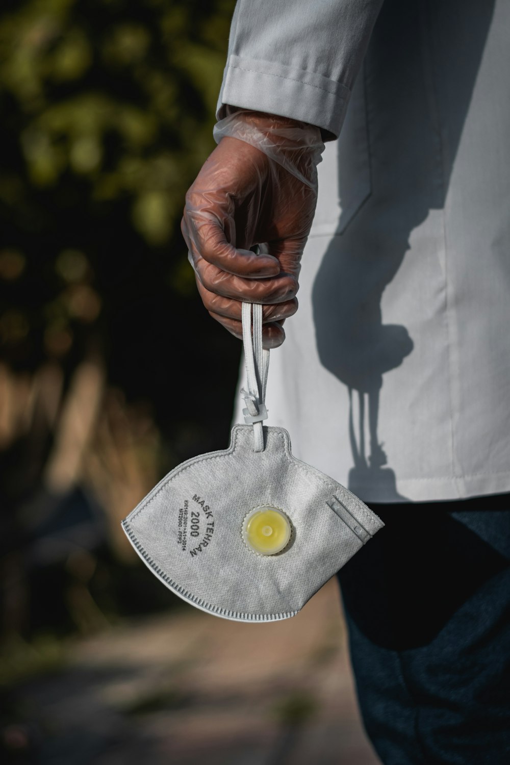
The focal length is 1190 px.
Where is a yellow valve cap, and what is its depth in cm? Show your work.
Pixel: (266, 530)
Edge pixels: (251, 512), (282, 549)
Span in the image = √((282 − 251)² + (549 − 512)²) = 48 px
True span ≈ 2.9 cm
Depth = focal length × true span / span in the image = 1190 × 2.9 / 48 = 71.9 cm
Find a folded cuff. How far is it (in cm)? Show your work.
Pixel: (283, 93)
Edge pixels: (224, 78), (346, 107)
Span in the image = √((346 − 224)² + (107 − 78)²) = 125 px
True span ≈ 7.4 cm
Depth = focal length × true span / span in the image = 1190 × 7.4 / 125 = 70.4 cm
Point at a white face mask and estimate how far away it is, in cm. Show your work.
Pixel: (249, 517)
Edge pixels: (228, 618), (260, 306)
Span in the image = √((260 − 228)² + (618 − 306)²) = 314 px
True span ≈ 18.8 cm
Depth = focal length × true span / span in the image = 1190 × 18.8 / 314 = 71.2 cm
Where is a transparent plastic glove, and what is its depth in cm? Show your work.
Pixel: (252, 215)
Edge pixels: (238, 336), (266, 114)
Span in the image = √((266 − 238)² + (336 − 114)²) = 224 px
True span ≈ 13.4 cm
Depth = focal length × true span / span in the image = 1190 × 13.4 / 224 = 71.2 cm
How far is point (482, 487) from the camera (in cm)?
77.2
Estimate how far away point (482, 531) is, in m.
0.781
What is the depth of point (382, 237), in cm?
77.5
